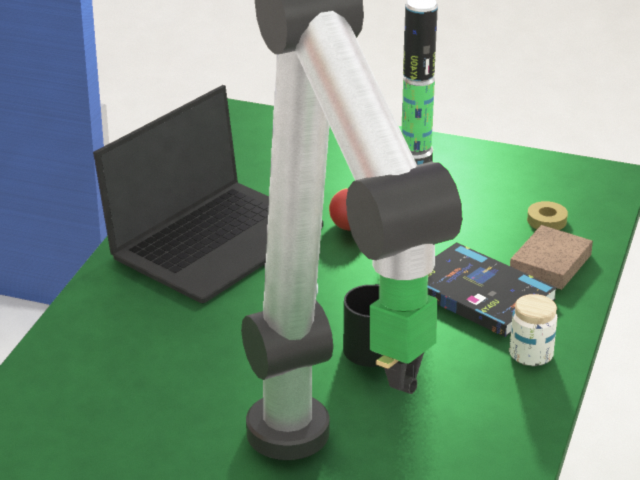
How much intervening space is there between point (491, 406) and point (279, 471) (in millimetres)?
347

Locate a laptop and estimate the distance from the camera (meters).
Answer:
(183,201), 2.801 meters

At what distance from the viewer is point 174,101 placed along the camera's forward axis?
16.184 feet

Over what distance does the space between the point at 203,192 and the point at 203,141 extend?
0.312 ft

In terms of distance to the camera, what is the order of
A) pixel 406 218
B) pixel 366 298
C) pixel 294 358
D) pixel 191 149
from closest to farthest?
pixel 406 218
pixel 294 358
pixel 366 298
pixel 191 149

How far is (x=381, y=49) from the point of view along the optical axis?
524.6 centimetres

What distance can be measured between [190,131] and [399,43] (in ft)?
8.543

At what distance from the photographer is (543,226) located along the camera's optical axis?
274.6cm

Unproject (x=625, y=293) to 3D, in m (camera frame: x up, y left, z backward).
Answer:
(-0.137, -0.782, -4.063)

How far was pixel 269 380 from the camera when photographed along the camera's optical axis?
7.330ft

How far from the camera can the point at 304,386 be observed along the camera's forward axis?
2.240 metres

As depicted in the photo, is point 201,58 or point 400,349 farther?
point 201,58

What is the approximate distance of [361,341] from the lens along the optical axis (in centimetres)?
243.5

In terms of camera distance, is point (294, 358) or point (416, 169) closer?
point (416, 169)

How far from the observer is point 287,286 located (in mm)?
2118

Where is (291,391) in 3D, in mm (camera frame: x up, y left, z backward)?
(-213, 40, -2233)

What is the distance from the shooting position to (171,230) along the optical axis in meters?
2.761

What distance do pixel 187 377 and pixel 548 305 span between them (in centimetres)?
56.4
